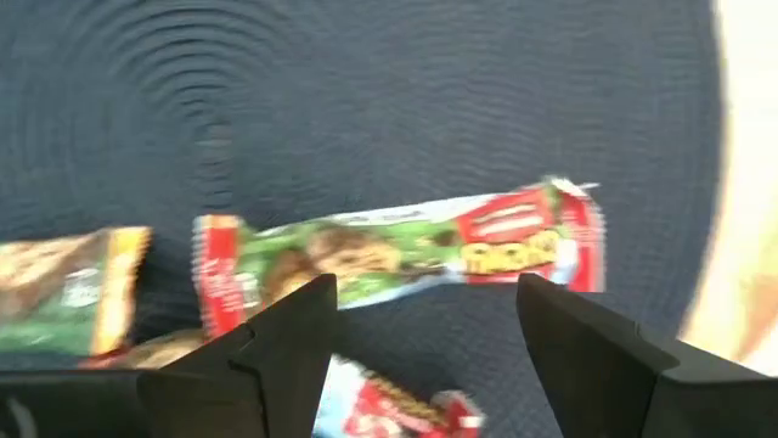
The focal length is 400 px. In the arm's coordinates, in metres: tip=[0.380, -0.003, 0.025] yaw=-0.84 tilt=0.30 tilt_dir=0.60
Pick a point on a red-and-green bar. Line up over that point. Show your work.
Red-and-green bar: pixel (401, 254)
Where the gripper would land: (420, 275)
Offset right in the picture: about -0.006 m
Offset up in the picture: about 0.007 m
Picture right, in the arm's axes = (cos(yaw), sin(yaw)) = (cos(-0.84), sin(-0.84)) = (0.667, -0.745)
Picture up, in the arm's axes = (-sin(yaw), cos(yaw)) = (0.745, 0.667)
Move = offset right * picture right + offset up * picture up = -0.006 * (0.667, -0.745) + 0.007 * (0.745, 0.667) = (0.001, 0.009) m
Target = tip + move = (0.380, -0.003) + (0.001, 0.009) = (0.381, 0.006) m
Distance to move = sqrt(0.001^2 + 0.009^2) = 0.009 m
Lined up before moving (within 0.02 m)? 0.009 < 0.02, so yes
